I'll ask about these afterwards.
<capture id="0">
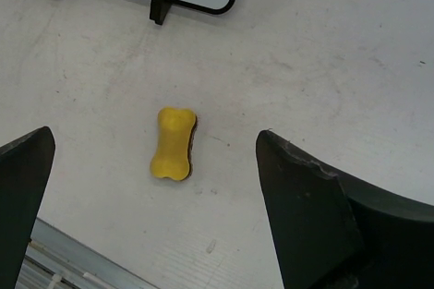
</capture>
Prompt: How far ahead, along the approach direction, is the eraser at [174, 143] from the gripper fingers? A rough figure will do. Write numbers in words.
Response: Eleven centimetres.

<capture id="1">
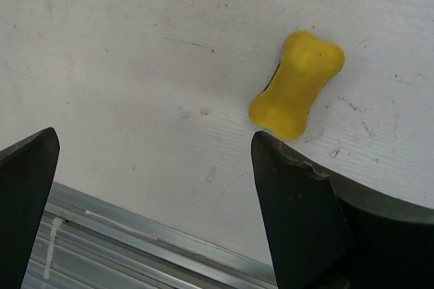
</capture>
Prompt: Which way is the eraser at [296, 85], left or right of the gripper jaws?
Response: Right.

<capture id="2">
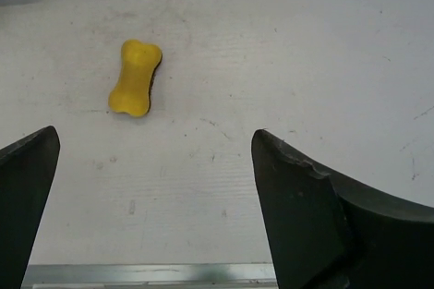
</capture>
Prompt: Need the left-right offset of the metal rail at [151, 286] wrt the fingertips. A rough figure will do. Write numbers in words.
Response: Left one centimetre.

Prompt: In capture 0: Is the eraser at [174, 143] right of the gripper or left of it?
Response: Right.

